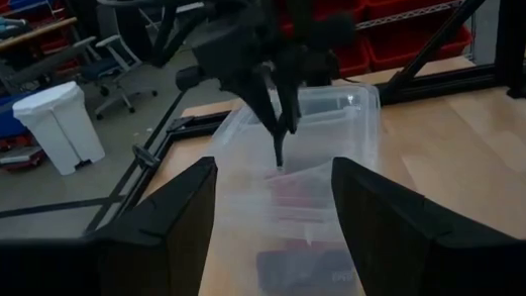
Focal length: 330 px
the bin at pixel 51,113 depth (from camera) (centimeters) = 226.9
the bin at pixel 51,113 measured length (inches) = 23.3
